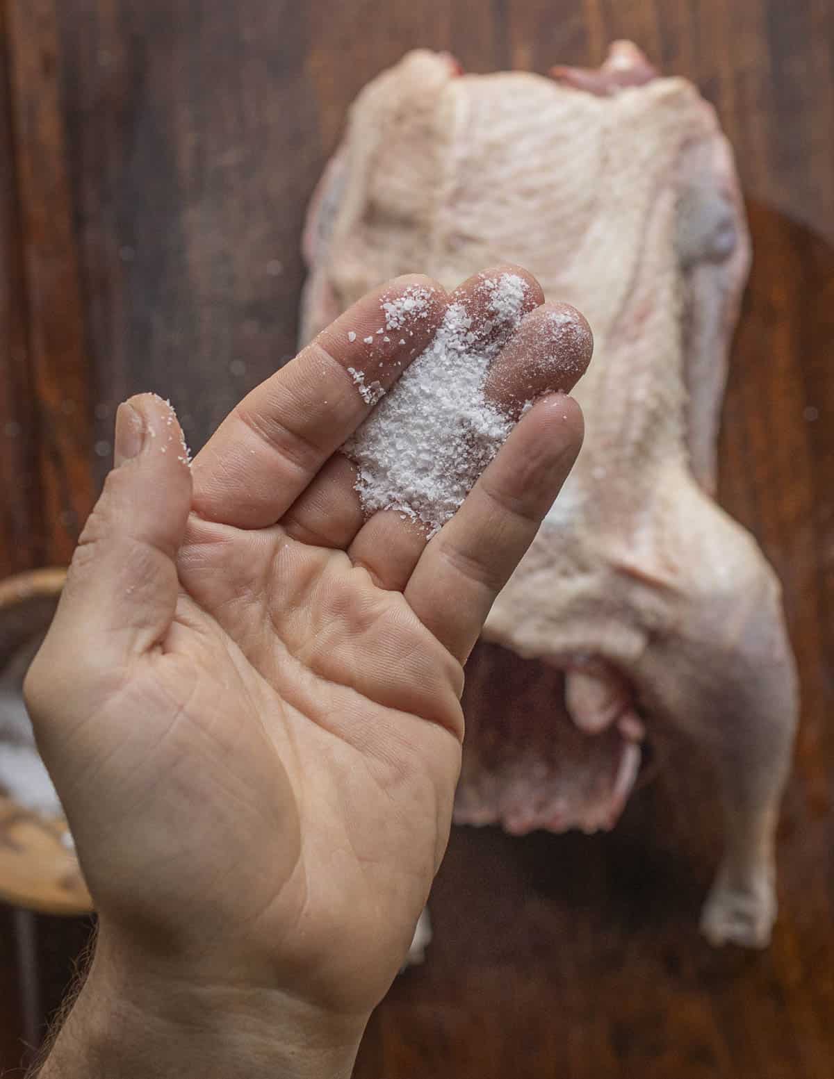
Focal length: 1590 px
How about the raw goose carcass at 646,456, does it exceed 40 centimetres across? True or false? false
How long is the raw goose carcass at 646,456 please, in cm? About 46 centimetres, I think.
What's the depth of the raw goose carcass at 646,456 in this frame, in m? About 0.81 metres from the camera.
